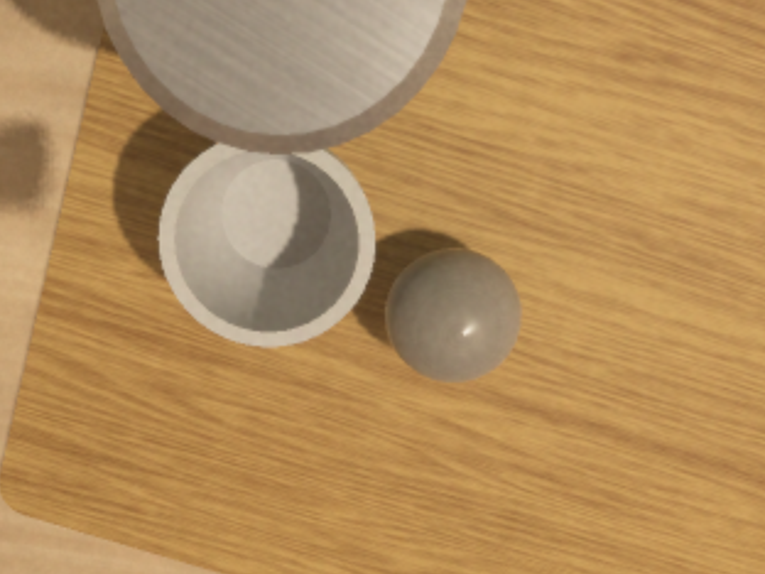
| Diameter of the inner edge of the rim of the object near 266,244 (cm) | 5 |
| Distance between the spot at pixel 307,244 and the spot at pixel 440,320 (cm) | 5 |
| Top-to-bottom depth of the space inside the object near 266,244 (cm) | 4 |
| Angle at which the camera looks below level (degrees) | 75 |
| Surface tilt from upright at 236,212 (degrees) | 89 |
